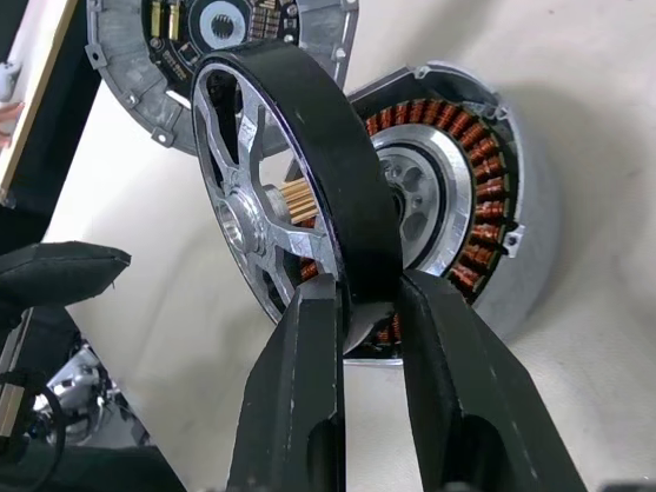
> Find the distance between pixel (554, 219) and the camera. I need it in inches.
5.0 inches
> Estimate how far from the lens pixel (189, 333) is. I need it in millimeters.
263 millimeters
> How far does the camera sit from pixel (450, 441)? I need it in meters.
0.065 meters
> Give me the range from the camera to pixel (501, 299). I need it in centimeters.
12.3 centimeters
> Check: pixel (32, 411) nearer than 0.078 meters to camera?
no
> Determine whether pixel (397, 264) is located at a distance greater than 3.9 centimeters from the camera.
yes
